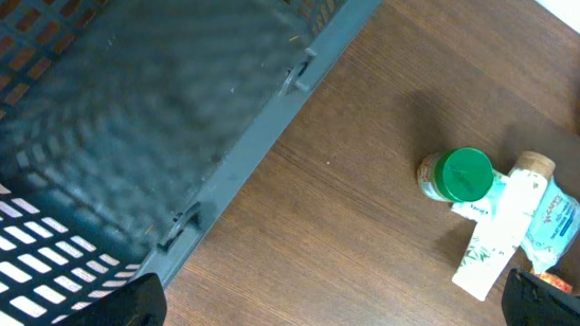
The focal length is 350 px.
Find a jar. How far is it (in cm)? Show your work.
Location: (456, 171)
Edge pixels: (418, 184), (492, 169)
Apparent size = sqrt((492 - 418)^2 + (184 - 169)^2) = 76 px
Actual size: about 9.6 cm
Distance = focal length * actual size / apparent size = 350 * 9.6 / 76 = 44.2 cm
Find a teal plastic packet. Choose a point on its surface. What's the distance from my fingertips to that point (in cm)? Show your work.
Where the fingertips would meet: pixel (333, 290), depth: about 9.5 cm
Teal plastic packet: pixel (560, 215), depth: about 47.7 cm
Forward = object depth - fingertip depth = 47.7 - 9.5 = 38.2 cm
Right of the fingertips: about 31.4 cm
Down from the fingertips: about 3.1 cm
Distance = sqrt(forward^2 + right^2 + down^2) = sqrt(38.2^2 + 31.4^2 + 3.1^2) = 49.5 cm
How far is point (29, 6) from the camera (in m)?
0.321
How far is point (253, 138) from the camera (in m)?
0.192
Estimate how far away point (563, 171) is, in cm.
52.4
